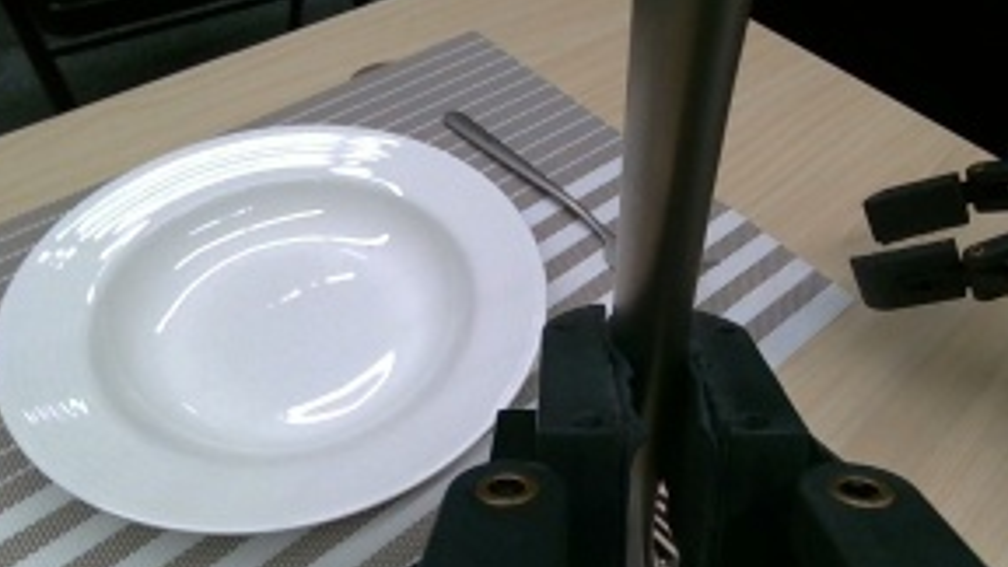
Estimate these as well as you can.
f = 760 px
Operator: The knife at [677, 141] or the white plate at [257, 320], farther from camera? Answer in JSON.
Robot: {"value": "white plate"}
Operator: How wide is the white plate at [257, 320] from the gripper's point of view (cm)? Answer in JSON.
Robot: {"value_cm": 20.6}
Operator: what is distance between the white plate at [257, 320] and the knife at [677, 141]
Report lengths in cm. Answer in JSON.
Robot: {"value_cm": 29.9}
